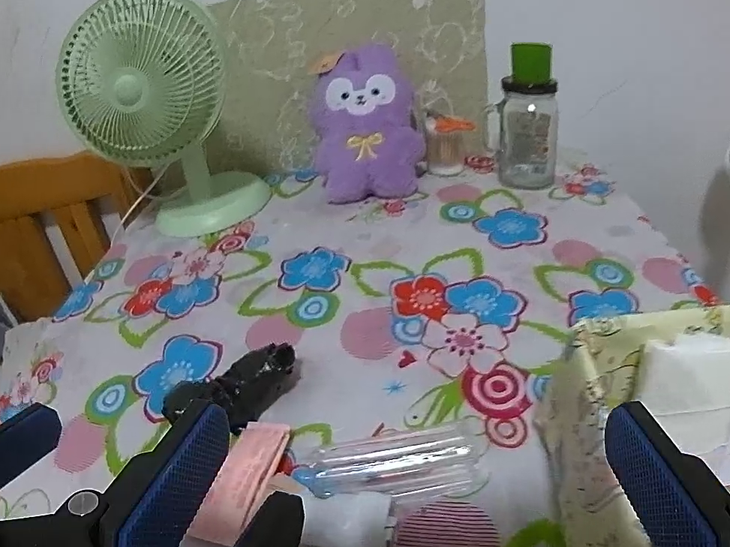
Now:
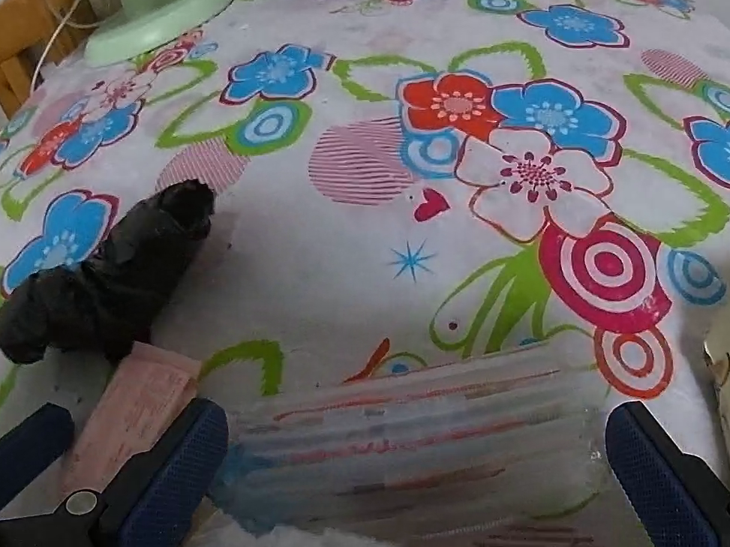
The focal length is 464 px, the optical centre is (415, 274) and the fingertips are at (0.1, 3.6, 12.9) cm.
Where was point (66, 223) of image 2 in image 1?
[183, 355]
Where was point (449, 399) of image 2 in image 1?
[412, 445]
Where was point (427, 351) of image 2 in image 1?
[401, 428]
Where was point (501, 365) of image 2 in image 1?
[437, 432]
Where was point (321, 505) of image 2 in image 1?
[352, 488]
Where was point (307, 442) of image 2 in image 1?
[347, 460]
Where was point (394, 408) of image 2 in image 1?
[385, 448]
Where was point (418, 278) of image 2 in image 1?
[398, 395]
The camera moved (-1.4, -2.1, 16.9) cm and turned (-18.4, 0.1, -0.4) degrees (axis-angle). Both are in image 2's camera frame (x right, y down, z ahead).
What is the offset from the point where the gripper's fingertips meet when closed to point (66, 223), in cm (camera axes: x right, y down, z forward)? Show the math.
Match in image 1: (183, 355)
Lens distortion: too large to triangulate
Depth ≈ 20.0 cm
Right of the camera ≈ -19.2 cm
Down from the camera ≈ -2.8 cm
Offset = (right, down, depth) - fingertips = (-19.2, -2.8, 20.0) - (0.1, 3.6, 12.9) = (-19.3, -6.4, 7.1) cm
Is that point where the fingertips would close? no
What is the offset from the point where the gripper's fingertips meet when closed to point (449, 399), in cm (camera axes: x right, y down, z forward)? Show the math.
Match in image 1: (412, 445)
Lens distortion: too large to triangulate
Depth ≈ 12.0 cm
Right of the camera = (x - centre x) · depth / focal length = (449 - 415) · 12.0 / 464 = 0.9 cm
Down from the camera = (y - centre y) · depth / focal length = (399 - 274) · 12.0 / 464 = 3.2 cm
Offset = (right, down, depth) - fingertips = (0.9, 3.2, 12.0) - (0.1, 3.6, 12.9) = (0.8, -0.4, -0.9) cm
Is that point where the fingertips would close? yes
